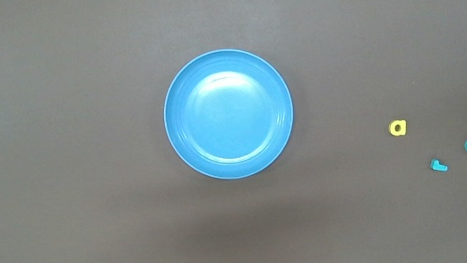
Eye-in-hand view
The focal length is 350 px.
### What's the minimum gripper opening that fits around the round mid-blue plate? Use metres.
0.196 m

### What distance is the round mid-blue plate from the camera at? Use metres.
0.549 m

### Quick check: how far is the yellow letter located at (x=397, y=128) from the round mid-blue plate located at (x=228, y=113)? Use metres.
0.274 m

